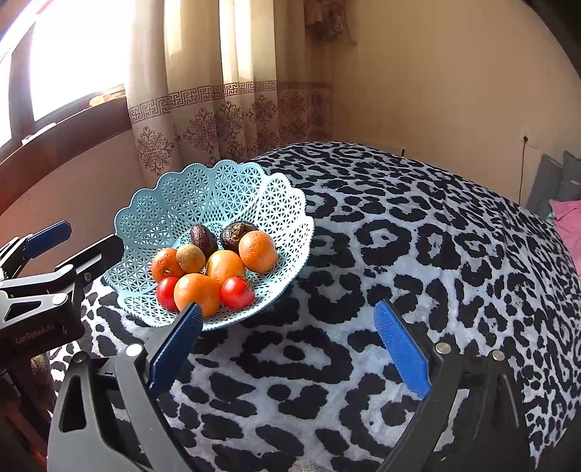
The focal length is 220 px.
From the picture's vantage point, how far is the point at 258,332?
0.579 feet

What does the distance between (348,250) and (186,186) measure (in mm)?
219

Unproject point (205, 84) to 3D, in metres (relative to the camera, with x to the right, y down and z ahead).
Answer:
(-0.244, -0.454, 0.506)

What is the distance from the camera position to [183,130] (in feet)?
1.841

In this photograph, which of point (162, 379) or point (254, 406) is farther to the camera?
point (254, 406)

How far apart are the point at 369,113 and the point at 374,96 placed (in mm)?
140

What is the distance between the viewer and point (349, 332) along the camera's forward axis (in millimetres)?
173

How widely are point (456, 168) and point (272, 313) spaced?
1.654 m

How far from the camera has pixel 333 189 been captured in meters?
0.333

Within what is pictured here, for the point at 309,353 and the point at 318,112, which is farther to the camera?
the point at 318,112

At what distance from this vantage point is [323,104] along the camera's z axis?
140.0 centimetres

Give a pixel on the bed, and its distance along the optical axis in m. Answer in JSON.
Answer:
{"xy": [435, 254], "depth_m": 0.227}

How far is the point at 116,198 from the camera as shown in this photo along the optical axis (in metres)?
0.524

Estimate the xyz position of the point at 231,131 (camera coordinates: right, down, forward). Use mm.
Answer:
(-212, -397, 739)

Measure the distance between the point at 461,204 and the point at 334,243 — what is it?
0.888 ft

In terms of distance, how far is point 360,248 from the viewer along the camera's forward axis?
24.3 cm

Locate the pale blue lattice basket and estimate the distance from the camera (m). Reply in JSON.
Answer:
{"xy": [217, 192], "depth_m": 0.282}

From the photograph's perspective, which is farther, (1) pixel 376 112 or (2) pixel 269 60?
(1) pixel 376 112

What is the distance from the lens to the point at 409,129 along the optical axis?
1.255 metres
